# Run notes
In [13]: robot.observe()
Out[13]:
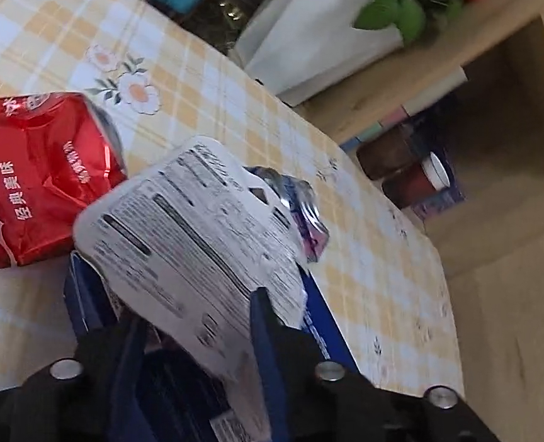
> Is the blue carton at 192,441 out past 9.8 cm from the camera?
Yep.
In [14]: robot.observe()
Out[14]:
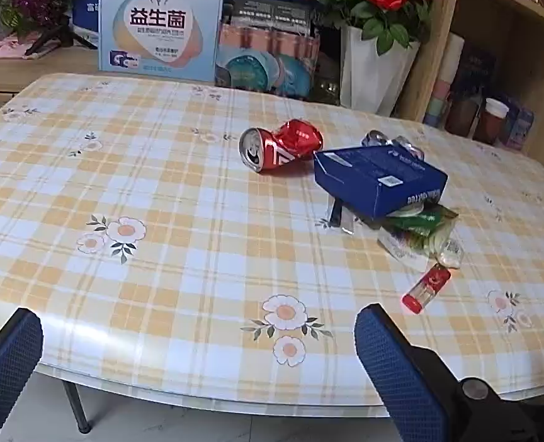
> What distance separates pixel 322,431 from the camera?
72.7 cm.
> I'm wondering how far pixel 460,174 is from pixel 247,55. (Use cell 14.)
46.1 cm.
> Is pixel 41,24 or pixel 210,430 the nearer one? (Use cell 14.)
Pixel 210,430.
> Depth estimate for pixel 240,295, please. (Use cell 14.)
33.5 cm.
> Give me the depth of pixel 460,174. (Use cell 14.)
63.9 cm.
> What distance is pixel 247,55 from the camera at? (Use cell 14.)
71.0 cm.
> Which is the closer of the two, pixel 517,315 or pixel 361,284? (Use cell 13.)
Pixel 361,284.
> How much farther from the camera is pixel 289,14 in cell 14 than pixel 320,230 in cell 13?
45.9 cm.
